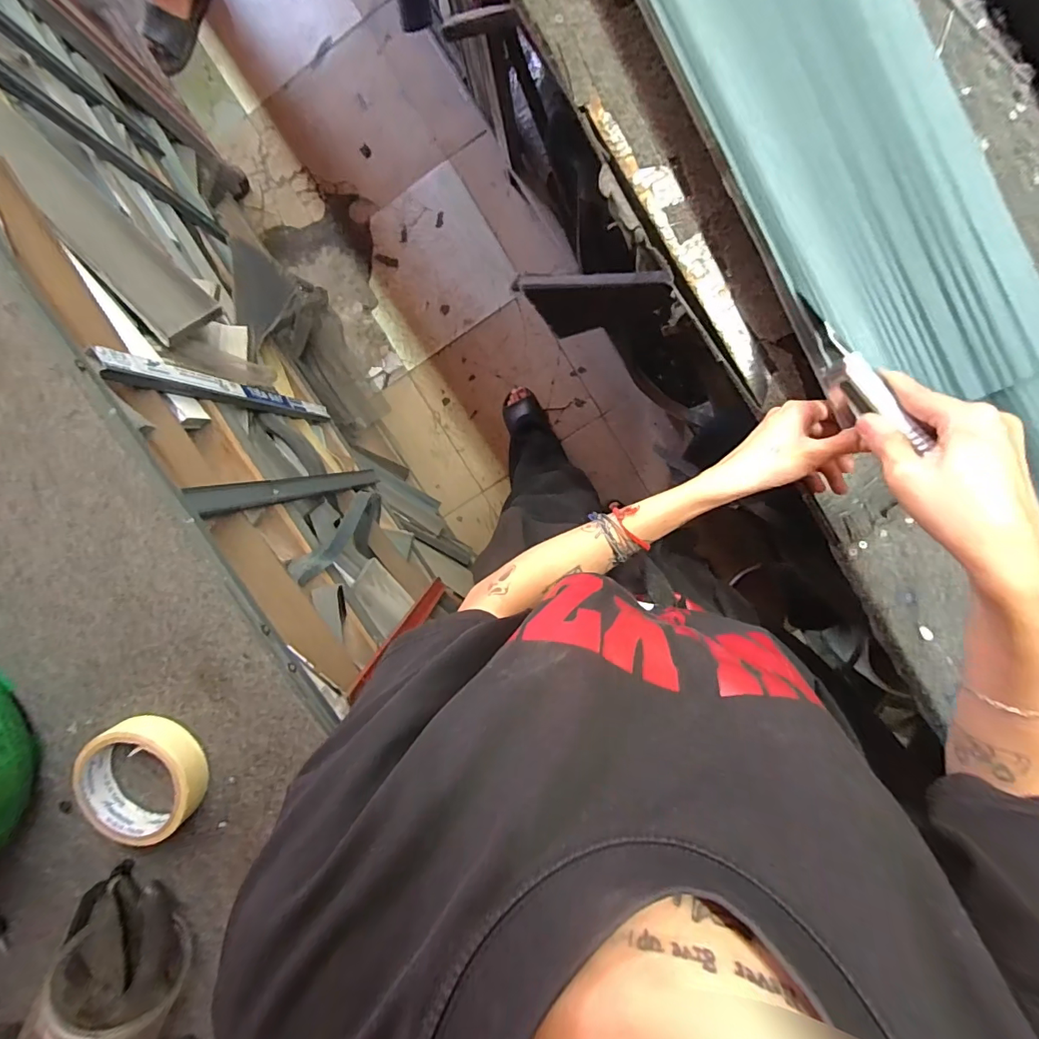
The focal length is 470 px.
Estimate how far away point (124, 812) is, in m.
0.357
